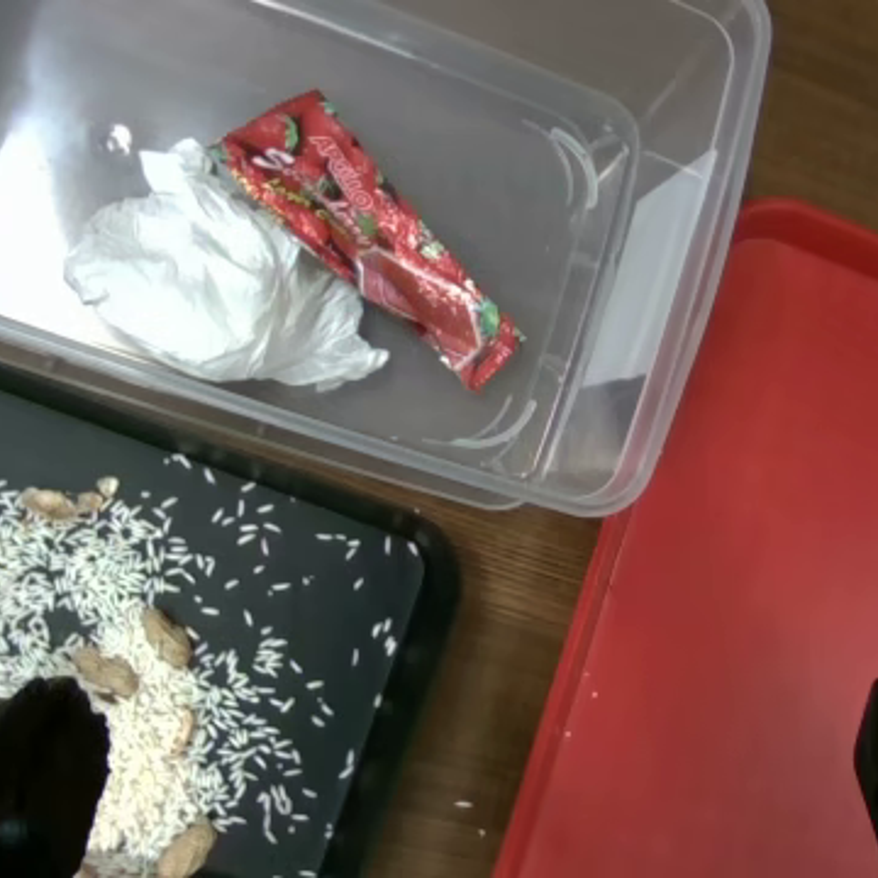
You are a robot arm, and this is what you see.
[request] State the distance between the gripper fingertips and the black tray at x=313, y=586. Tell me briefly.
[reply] The black tray is 23.3 cm away.
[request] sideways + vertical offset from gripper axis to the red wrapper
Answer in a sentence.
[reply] The offset is 4.4 cm to the left and 0.7 cm up.
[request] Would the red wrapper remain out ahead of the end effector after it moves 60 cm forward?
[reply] No
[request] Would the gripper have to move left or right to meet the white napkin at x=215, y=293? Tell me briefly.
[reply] Going by the photo, left.
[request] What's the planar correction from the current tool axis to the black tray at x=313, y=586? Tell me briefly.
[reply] Move 6.7 cm to the left and 12.0 cm down.
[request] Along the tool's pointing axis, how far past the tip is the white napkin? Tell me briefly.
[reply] 20.1 cm in the pointing direction.
